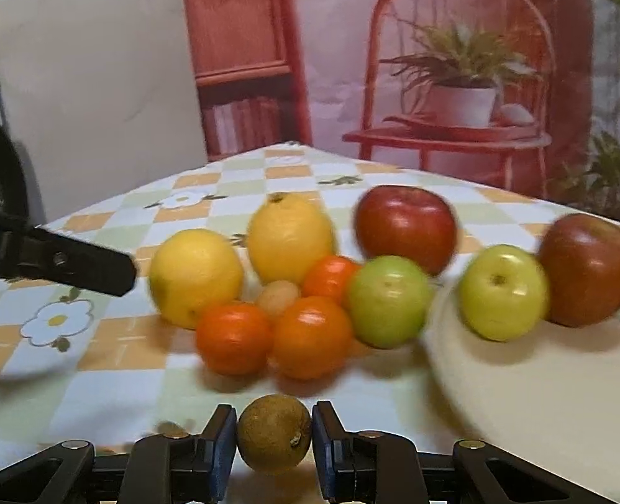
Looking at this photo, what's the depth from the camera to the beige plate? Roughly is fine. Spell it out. Sixteen centimetres.
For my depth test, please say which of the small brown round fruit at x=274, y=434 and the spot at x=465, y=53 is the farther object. The spot at x=465, y=53.
